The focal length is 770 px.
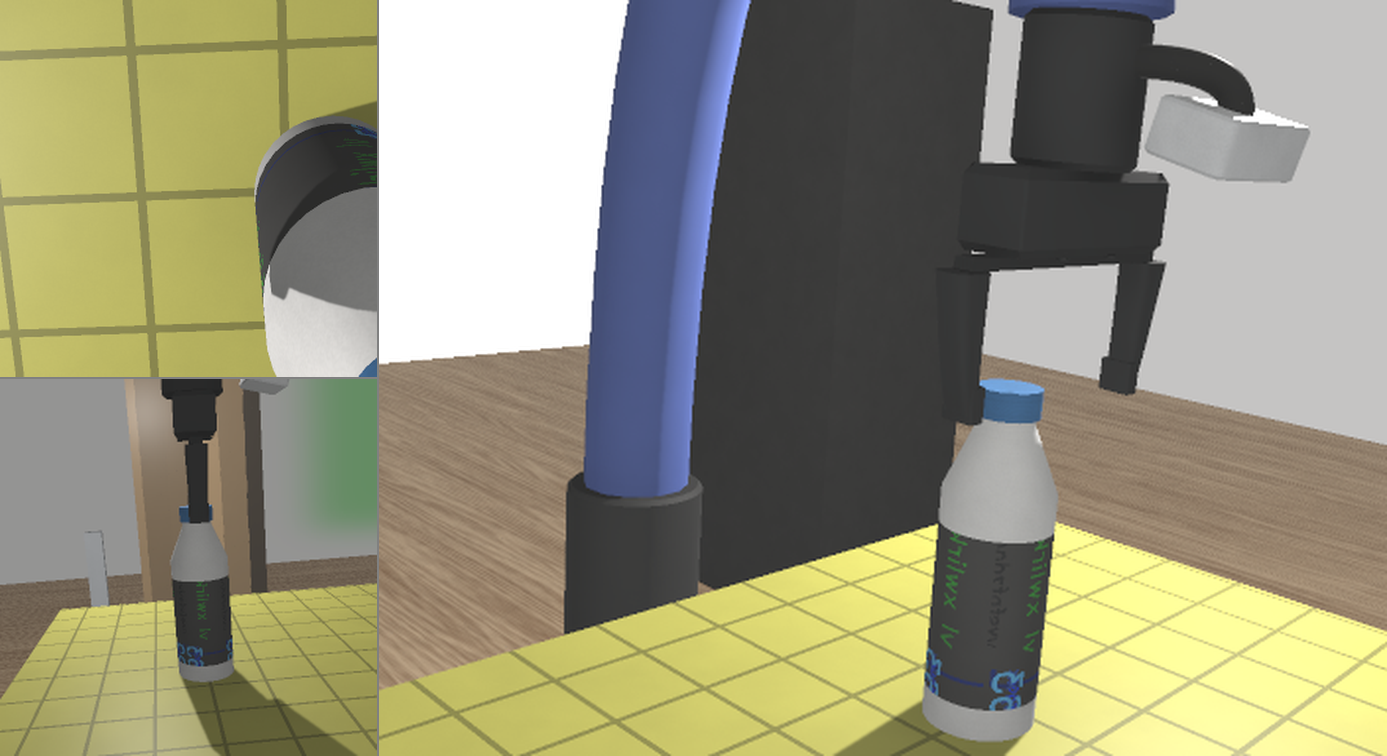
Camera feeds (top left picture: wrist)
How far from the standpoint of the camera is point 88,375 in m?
0.28

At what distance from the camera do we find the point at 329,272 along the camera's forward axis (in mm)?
143

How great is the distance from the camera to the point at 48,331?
11.06 inches

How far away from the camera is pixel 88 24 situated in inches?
9.93

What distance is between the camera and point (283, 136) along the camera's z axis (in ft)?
0.83

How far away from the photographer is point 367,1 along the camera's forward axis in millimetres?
245

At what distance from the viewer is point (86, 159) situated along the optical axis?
0.26m

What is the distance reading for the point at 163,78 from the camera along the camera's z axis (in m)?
0.26

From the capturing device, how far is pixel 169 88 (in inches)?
10.07
